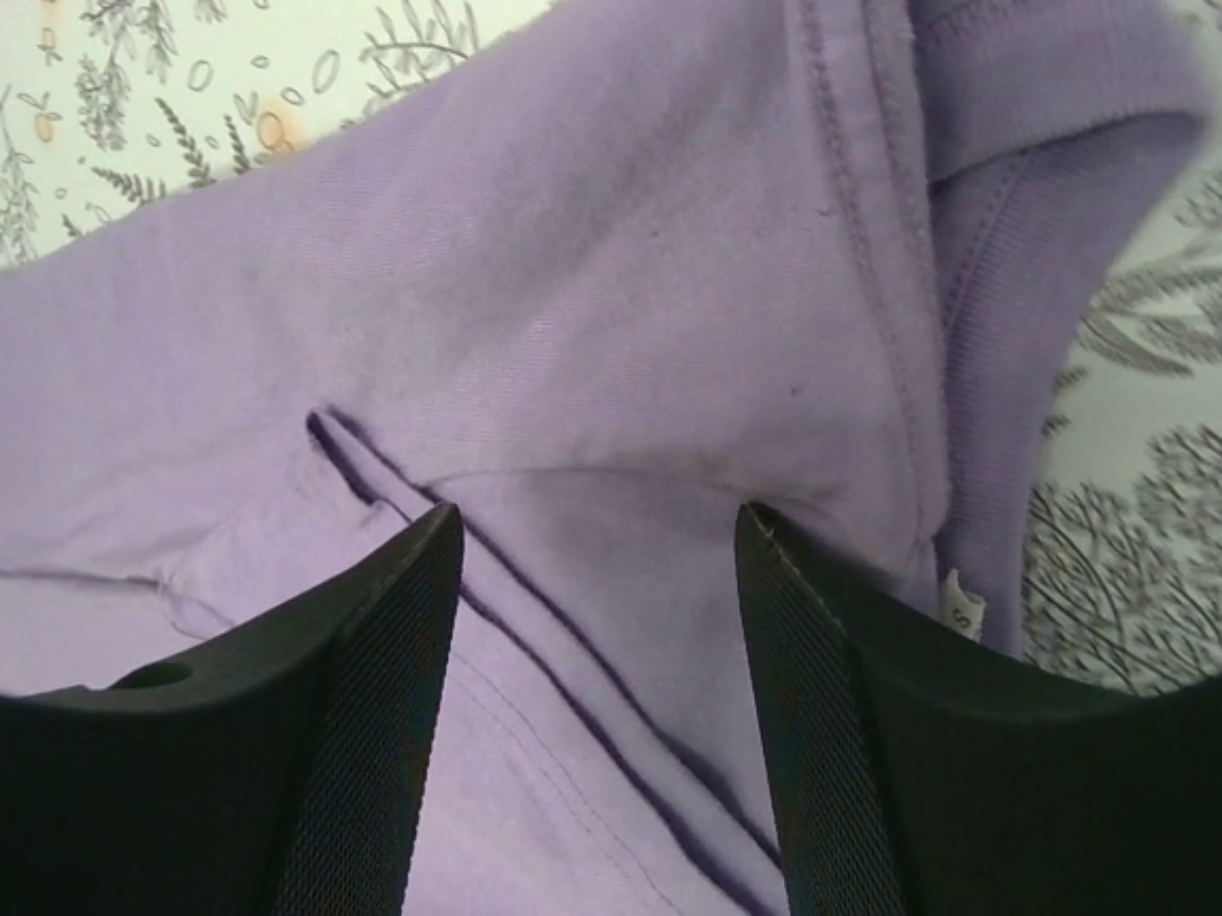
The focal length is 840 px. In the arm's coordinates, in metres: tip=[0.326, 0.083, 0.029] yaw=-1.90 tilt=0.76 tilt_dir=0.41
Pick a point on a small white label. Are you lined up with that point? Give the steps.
Small white label: pixel (965, 608)
Where the gripper would land if lowered vertically: (654, 483)
Error right in the picture ≈ 0.060 m
Error up in the picture ≈ -0.008 m
Picture right, in the arm's axes = (cos(yaw), sin(yaw)) = (cos(-1.90), sin(-1.90)) = (-0.323, -0.946)
Picture up, in the arm's axes = (-sin(yaw), cos(yaw)) = (0.946, -0.323)
Move = error right * picture right + error up * picture up = 0.060 * (-0.323, -0.946) + (-0.008) * (0.946, -0.323) = (-0.027, -0.054) m
Target = tip + move = (0.326, 0.083) + (-0.027, -0.054) = (0.299, 0.029) m
Length of the move = sqrt((-0.027)^2 + (-0.054)^2) = 0.060 m
Lined up (within 0.02 m)? 0.060 >= 0.02, so no
